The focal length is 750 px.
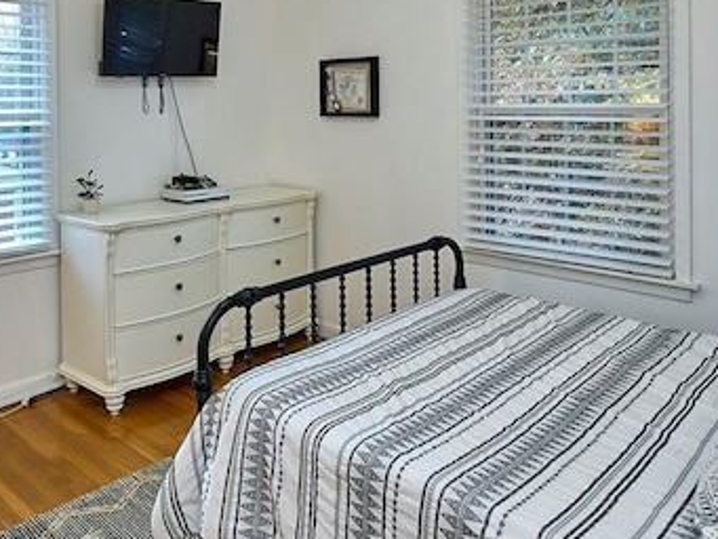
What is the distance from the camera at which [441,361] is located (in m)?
2.23

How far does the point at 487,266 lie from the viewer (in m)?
3.56

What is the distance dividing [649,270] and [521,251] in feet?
1.82

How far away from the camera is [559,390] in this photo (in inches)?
82.1

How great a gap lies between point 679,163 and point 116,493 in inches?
95.6

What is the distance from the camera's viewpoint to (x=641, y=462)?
67.4 inches

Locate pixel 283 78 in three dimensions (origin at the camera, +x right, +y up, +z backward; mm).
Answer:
(-445, 1112, -4293)

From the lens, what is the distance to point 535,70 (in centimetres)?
326

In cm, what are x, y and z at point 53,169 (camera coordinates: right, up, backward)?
(-143, 47, -338)

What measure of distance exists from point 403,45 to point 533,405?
2.25 metres

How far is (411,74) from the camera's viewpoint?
3.67 metres

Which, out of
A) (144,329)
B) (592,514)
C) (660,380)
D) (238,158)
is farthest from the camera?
(238,158)

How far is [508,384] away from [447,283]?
159 cm

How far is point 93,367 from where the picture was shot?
3352 millimetres

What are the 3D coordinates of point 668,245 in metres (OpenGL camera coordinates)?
(1.20, 0.10, -3.01)

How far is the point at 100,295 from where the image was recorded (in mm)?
3260

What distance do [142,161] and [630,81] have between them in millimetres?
2315

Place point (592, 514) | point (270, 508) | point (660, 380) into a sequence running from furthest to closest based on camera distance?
point (660, 380)
point (270, 508)
point (592, 514)

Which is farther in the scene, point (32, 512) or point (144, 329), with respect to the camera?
point (144, 329)

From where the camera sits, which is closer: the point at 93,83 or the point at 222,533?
the point at 222,533

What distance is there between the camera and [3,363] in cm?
336

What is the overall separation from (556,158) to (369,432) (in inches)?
74.7
